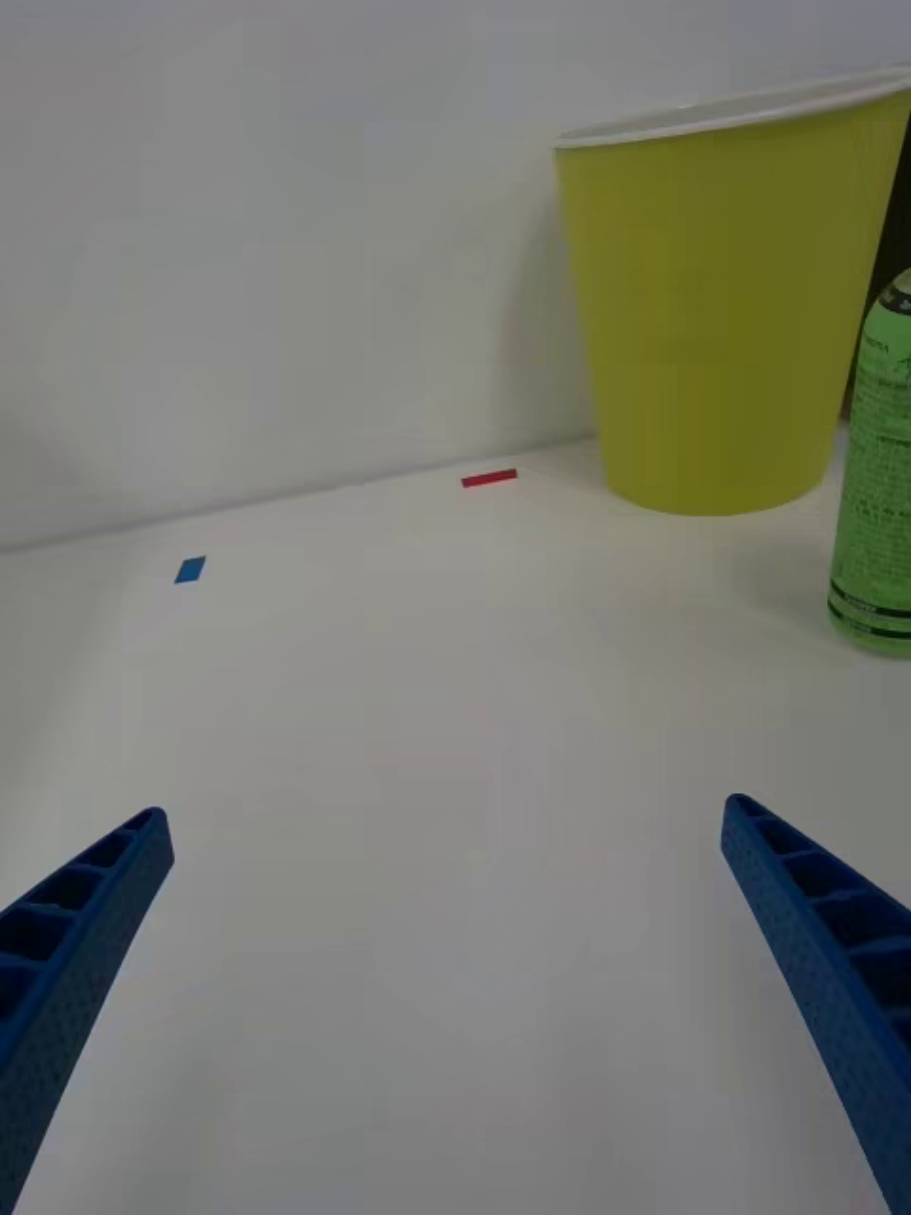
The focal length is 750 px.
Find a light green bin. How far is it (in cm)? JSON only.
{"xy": [722, 304], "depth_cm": 41.3}
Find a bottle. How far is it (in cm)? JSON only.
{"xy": [875, 475], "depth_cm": 32.1}
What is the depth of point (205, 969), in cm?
27.3
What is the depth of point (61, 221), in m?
0.517
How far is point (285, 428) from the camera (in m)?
0.616
